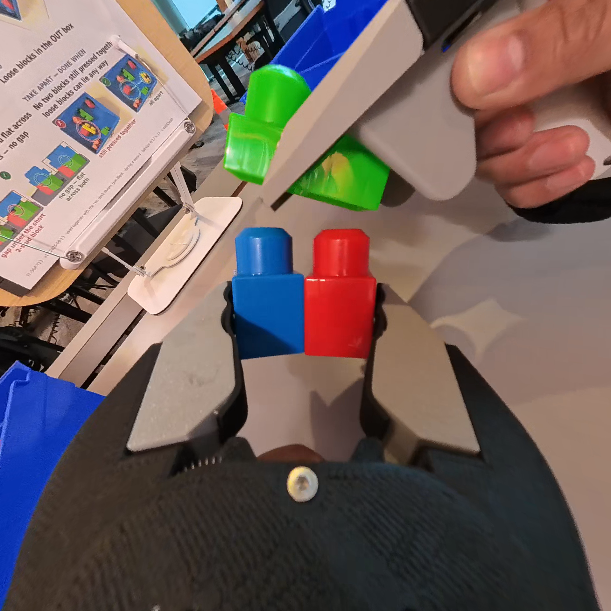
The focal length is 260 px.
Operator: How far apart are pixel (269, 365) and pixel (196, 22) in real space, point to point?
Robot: Around 7595 mm
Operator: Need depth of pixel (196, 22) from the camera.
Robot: Around 4979 mm
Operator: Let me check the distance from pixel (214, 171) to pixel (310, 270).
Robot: Around 435 mm
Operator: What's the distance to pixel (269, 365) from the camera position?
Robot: Around 226 mm
